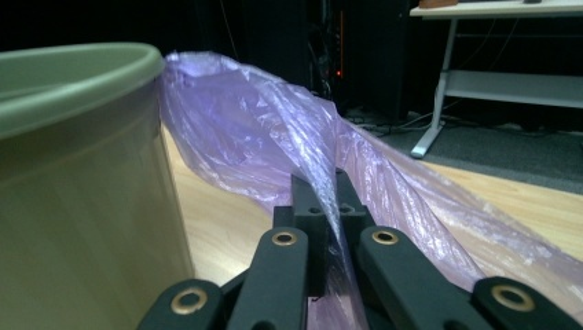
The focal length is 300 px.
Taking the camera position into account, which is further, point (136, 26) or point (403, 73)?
point (403, 73)

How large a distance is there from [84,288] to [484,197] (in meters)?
0.389

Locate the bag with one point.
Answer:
(275, 138)

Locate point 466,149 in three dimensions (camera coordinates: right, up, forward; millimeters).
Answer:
(983, 89, 1662)

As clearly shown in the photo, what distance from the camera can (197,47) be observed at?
152.5cm

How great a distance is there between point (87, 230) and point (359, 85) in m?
2.015

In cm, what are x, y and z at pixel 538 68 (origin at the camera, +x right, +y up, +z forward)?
(130.3, 51.2, 156.3)

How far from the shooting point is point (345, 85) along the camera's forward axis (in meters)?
2.101

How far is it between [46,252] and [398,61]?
1.695 meters

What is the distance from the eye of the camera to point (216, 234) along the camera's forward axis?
13.05 inches

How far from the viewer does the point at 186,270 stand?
0.255 meters

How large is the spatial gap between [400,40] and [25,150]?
1.659 meters

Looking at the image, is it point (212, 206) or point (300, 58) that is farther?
point (300, 58)

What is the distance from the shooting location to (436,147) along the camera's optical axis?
66.97 inches

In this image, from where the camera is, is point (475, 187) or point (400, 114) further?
point (400, 114)

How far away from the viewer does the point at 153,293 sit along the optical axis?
0.701 ft

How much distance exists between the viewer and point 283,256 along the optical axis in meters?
0.062

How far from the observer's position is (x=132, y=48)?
231 mm
